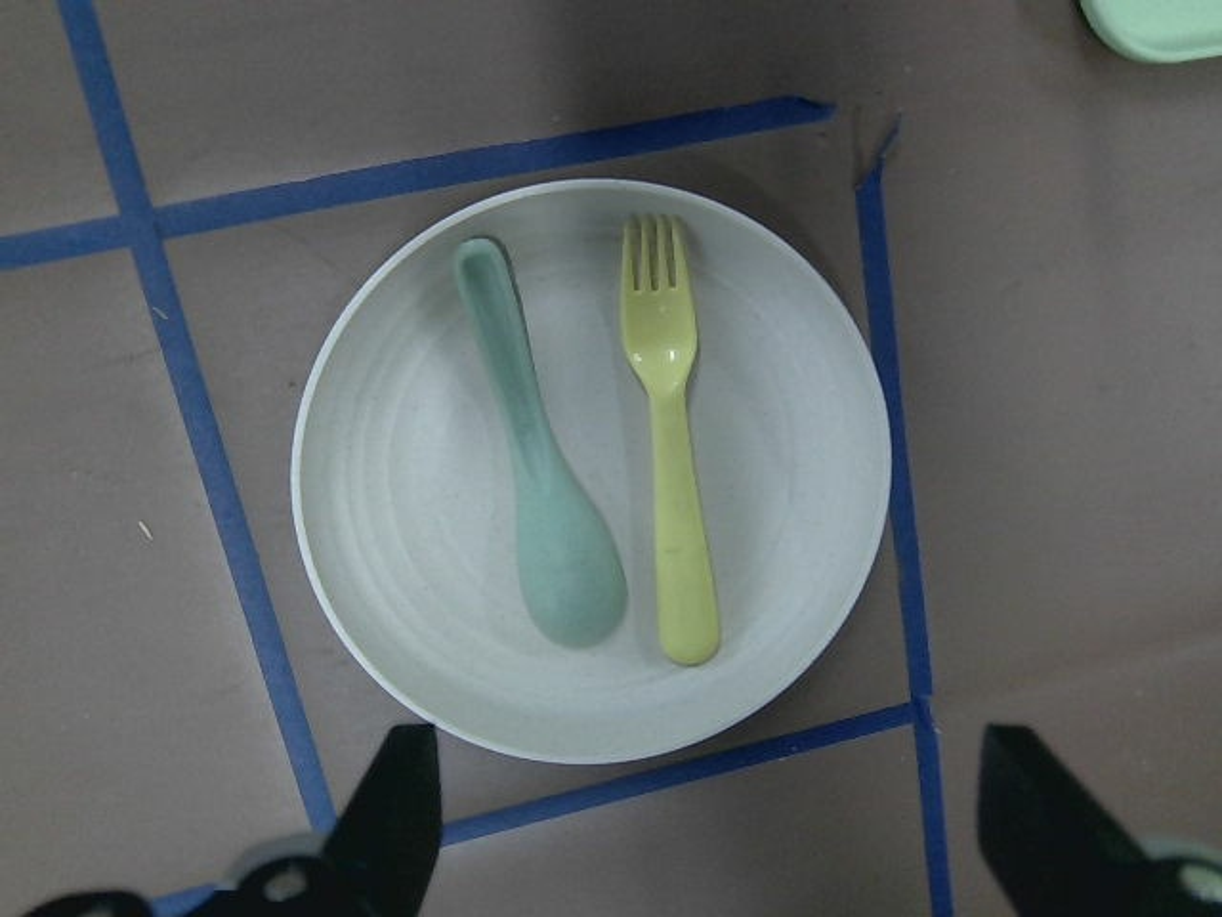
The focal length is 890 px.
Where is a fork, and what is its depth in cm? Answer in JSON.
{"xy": [655, 285], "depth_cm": 29.3}
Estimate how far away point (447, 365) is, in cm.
30.3
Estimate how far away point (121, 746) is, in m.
0.312
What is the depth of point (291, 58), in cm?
27.5
